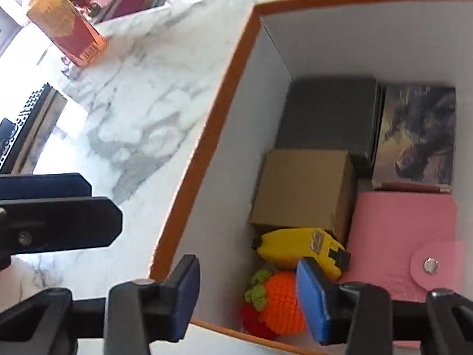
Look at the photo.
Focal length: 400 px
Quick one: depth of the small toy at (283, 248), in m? About 0.241 m.
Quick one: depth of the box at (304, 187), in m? About 0.262 m.
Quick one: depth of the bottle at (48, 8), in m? About 0.504 m.
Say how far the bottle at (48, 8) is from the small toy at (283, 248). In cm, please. About 50.2 cm.
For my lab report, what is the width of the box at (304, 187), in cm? About 6.5 cm.
